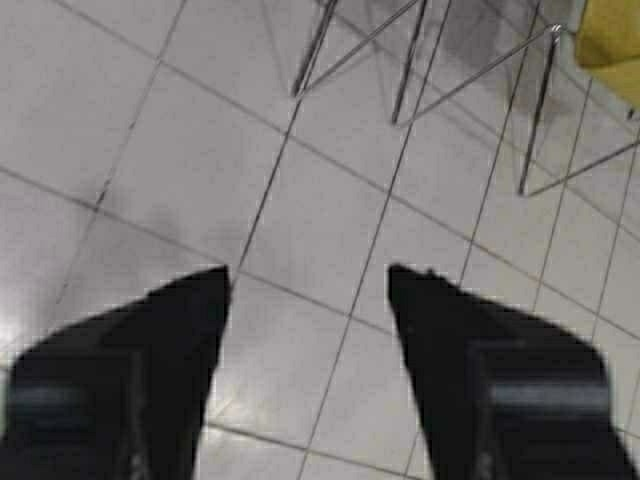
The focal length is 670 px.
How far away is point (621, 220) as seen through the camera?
75.75 inches

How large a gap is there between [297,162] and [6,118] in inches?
20.98

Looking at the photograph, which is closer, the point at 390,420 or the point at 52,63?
the point at 52,63

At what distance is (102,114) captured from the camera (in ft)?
3.67

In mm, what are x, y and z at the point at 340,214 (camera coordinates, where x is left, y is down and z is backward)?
(-39, -97, -1391)

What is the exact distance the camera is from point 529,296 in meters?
1.72

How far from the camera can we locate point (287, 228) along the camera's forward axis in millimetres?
1320

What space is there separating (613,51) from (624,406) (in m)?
1.18

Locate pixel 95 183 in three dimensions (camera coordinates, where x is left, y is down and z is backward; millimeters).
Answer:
(381, -130, -1115)

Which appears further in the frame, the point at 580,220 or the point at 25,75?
the point at 580,220

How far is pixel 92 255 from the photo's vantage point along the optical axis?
1.12 m

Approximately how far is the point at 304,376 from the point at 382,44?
72.4cm

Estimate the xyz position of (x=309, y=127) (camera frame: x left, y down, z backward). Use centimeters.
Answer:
(2.5, -27.0, -134.1)

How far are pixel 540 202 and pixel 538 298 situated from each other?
252 mm

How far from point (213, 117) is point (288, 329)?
43.7 centimetres

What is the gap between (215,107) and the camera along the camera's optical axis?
48.37 inches

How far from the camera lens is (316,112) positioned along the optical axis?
1.35m

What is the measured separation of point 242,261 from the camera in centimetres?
126.9

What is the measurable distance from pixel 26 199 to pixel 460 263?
3.193ft

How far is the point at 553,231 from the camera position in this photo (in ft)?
5.79

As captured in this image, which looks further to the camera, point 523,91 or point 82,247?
point 523,91
